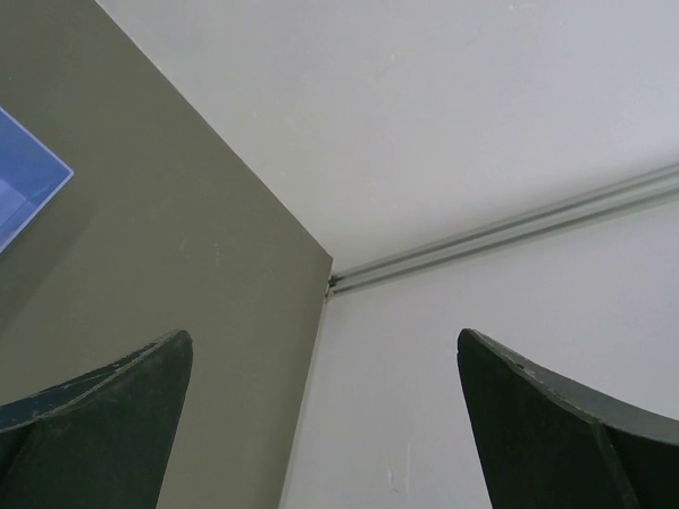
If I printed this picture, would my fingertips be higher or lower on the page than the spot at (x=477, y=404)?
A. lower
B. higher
B.
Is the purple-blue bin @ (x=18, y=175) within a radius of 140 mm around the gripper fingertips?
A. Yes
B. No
B.
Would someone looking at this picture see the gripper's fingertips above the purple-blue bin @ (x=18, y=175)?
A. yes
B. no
B.
